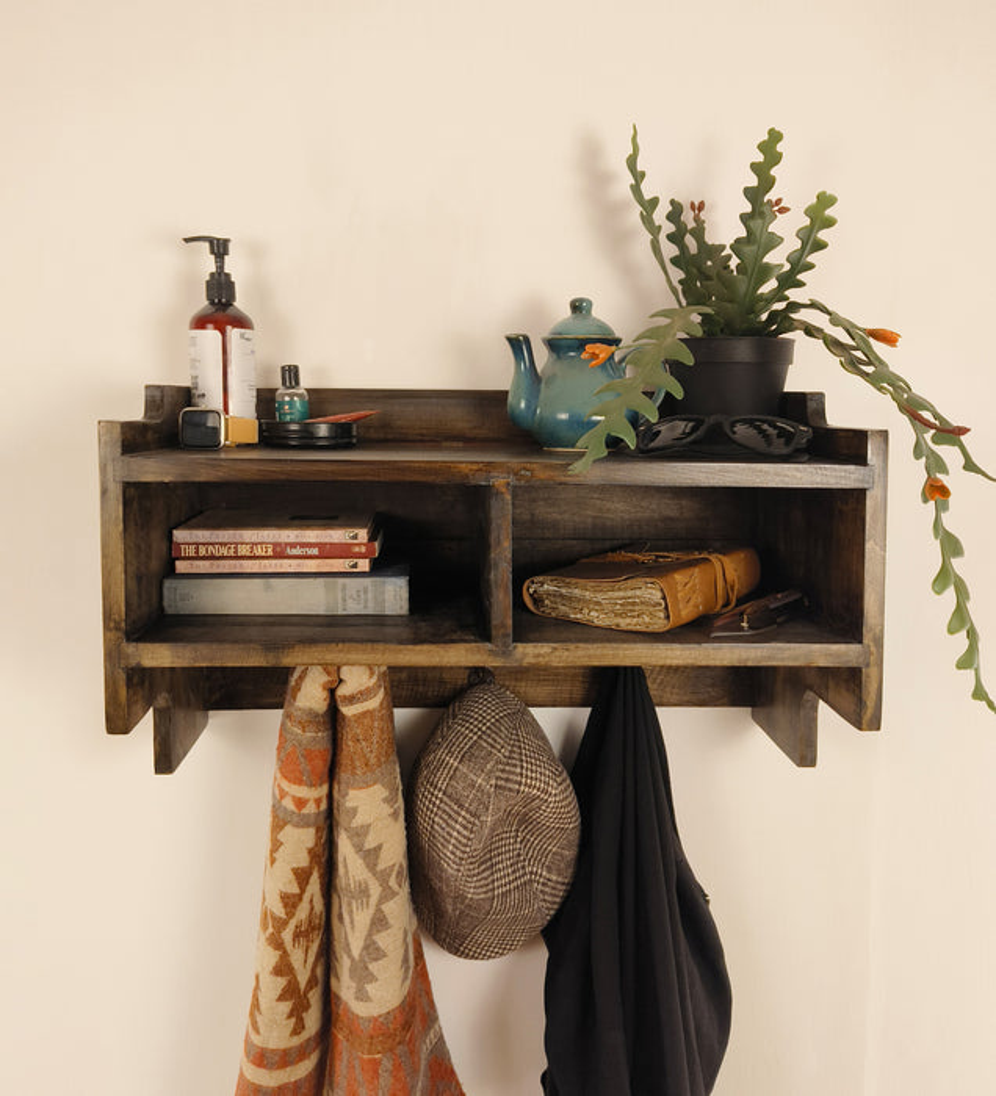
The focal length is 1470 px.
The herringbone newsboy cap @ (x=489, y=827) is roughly 0.2 meters across.
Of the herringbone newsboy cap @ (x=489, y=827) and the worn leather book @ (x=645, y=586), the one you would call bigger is the herringbone newsboy cap.
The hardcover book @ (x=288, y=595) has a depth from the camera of 1.4 meters.
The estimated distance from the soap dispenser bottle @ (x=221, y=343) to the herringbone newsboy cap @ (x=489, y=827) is 0.6 meters.
